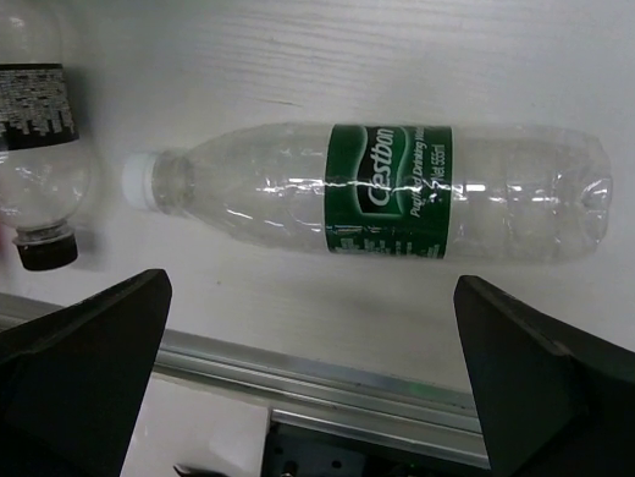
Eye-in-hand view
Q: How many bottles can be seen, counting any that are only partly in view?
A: Two bottles can be seen.
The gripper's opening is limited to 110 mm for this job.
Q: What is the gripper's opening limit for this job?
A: The gripper's opening limit is 110 mm.
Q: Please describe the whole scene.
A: A clear plastic bottle with a green label and a white cap lies on its side on a pale surface, and part of another clear bottle with a black label and black cap is at the left edge. Two dark gripper fingers reach in from the lower corners. A metal strip runs along the edge of the surface near the bottom.
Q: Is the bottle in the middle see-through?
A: Yes, the bottle in the middle is see-through.
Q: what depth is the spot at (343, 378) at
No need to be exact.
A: About 312mm.
